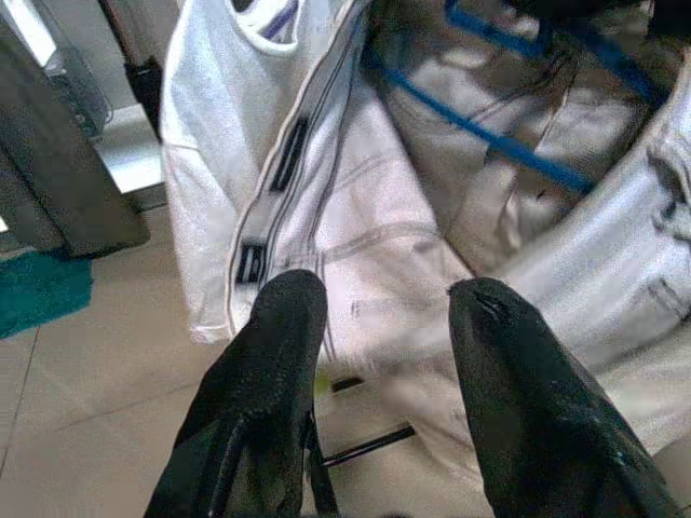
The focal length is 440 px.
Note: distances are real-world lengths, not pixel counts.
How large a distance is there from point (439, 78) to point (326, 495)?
0.700 metres

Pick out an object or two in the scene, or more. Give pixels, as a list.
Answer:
- white trousers (367, 271)

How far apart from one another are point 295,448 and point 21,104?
3.659ft

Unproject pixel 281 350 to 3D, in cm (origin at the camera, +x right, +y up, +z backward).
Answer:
(-1.1, -1.4, -7.1)

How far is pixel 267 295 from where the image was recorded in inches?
3.47

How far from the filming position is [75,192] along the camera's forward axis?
40.23 inches

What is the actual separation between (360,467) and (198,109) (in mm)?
720

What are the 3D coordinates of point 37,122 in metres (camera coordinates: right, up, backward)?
(-0.656, 0.295, -0.918)

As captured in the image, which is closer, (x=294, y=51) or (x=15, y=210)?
(x=294, y=51)

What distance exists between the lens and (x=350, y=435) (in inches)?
33.14

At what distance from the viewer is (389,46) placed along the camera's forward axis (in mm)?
319

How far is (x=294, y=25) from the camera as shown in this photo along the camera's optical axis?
33.1cm

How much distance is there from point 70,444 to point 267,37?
90.8 centimetres

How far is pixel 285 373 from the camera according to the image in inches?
2.66

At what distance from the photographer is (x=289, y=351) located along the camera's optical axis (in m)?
0.072

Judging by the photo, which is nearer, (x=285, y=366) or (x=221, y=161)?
(x=285, y=366)

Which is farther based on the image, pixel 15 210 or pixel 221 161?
pixel 15 210

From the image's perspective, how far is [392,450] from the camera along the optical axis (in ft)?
2.681
